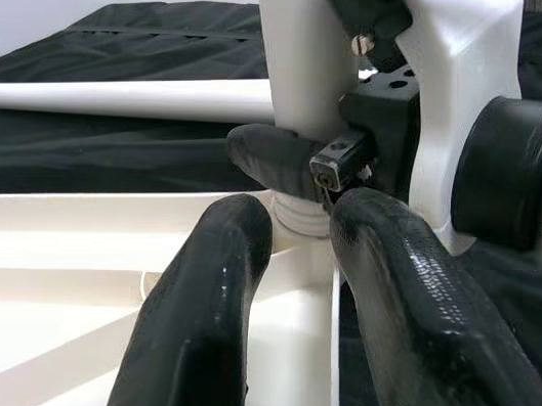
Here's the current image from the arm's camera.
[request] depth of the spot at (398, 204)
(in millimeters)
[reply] 84 millimeters
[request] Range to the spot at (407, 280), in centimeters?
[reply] 6.3 centimeters
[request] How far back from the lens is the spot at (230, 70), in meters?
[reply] 0.420 meters
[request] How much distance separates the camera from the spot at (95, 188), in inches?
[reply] 11.8 inches
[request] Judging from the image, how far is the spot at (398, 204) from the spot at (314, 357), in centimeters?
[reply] 10.8 centimeters
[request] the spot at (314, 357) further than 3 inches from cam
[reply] Yes
